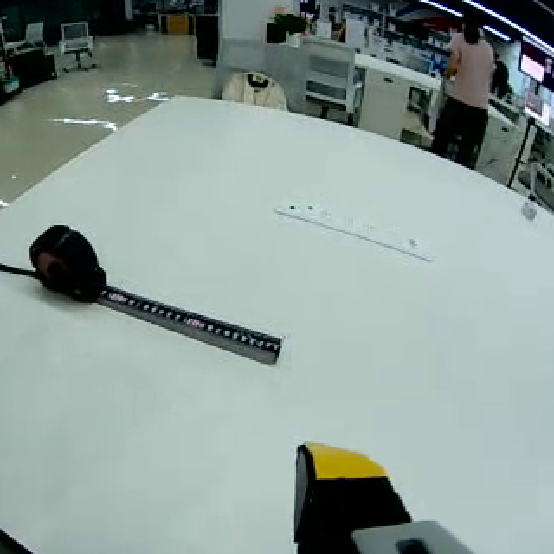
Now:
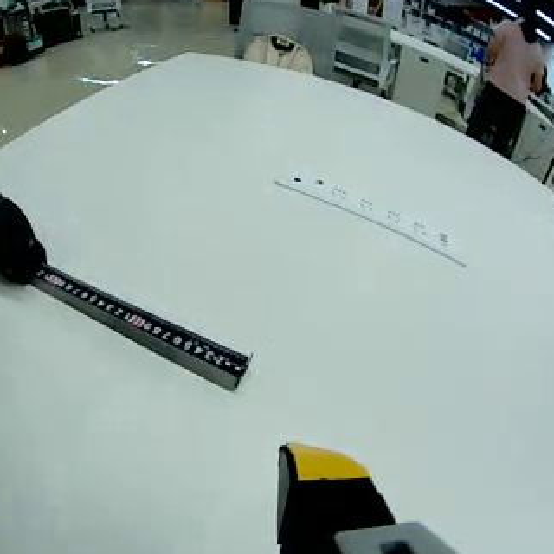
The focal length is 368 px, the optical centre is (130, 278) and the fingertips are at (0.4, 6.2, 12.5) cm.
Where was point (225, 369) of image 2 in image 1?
[266, 349]
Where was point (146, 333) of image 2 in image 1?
[201, 331]
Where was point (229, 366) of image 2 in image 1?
[268, 347]
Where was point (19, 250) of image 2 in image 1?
[86, 274]
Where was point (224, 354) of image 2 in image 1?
[263, 339]
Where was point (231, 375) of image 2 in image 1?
[270, 353]
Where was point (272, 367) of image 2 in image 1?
[301, 346]
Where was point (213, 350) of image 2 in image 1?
[255, 337]
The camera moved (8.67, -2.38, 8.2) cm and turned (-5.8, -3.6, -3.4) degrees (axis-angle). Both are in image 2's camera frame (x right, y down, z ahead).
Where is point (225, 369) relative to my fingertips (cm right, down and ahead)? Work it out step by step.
Match in image 1: (266, 349)
Lens distortion: too large to triangulate
Estimated depth ≈ 27.3 cm
Right of the camera ≈ 7.4 cm
Down from the camera ≈ 7.1 cm
Offset = (right, down, depth) − fingertips = (7.4, 7.1, 27.3) − (0.4, 6.2, 12.5) = (7.0, 0.9, 14.8) cm
Between the fingers? no
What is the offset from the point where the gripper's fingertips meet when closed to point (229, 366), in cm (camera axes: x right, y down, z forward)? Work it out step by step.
Match in image 1: (268, 347)
Lens distortion: too large to triangulate
Estimated depth ≈ 27.5 cm
Right of the camera ≈ 7.7 cm
Down from the camera ≈ 6.9 cm
Offset = (right, down, depth) − fingertips = (7.7, 6.9, 27.5) − (0.4, 6.2, 12.5) = (7.3, 0.7, 15.0) cm
Between the fingers? no
